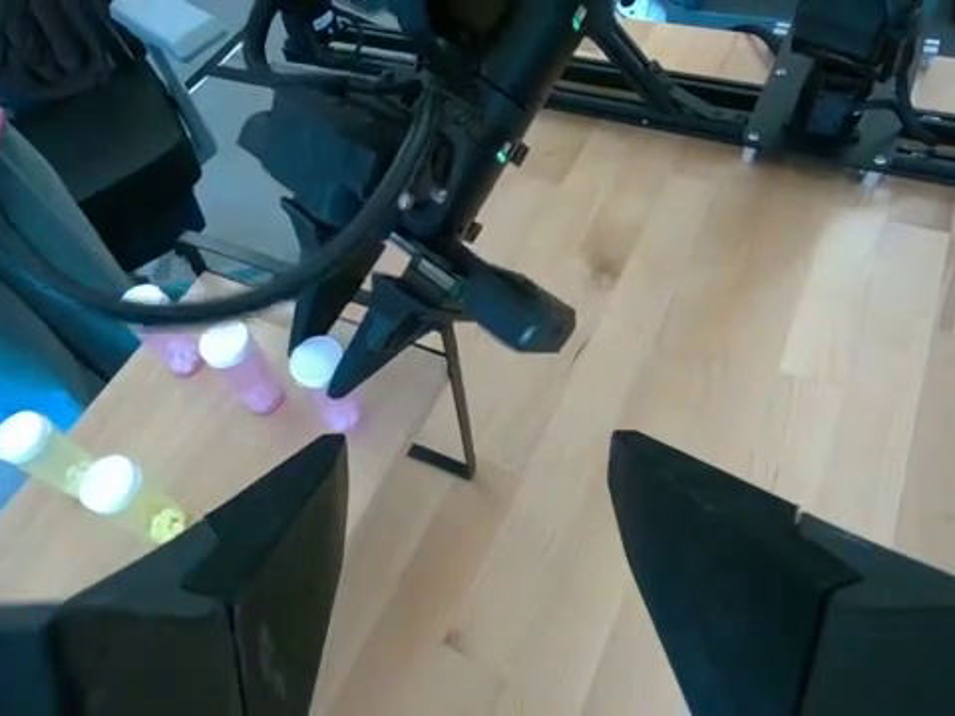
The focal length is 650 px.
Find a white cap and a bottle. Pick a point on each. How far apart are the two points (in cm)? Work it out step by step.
White cap: pixel (114, 476), depth ≈ 30.0 cm
Bottle: pixel (233, 355), depth ≈ 33.1 cm
Difference in the image plane ≈ 7.4 cm
Depth difference = 33.1 - 30.0 = 3.1 cm
Straight-line distance = √(difference in the image plane² + depth difference²) = √(7.4² + 3.1²) = 8.0 cm
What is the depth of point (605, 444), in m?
0.489
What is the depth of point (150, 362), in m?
0.414
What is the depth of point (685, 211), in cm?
60.6
